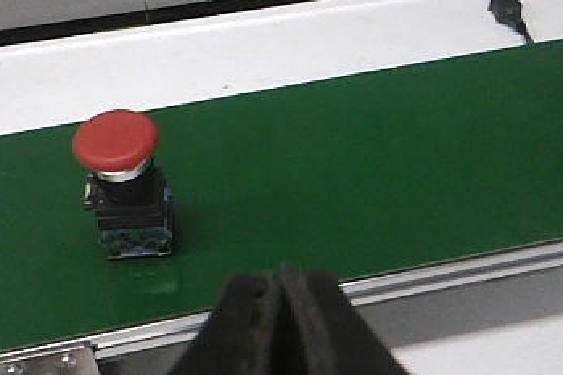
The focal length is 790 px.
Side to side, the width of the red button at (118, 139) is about 3.7 cm.
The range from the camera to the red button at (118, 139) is 35.7 cm.
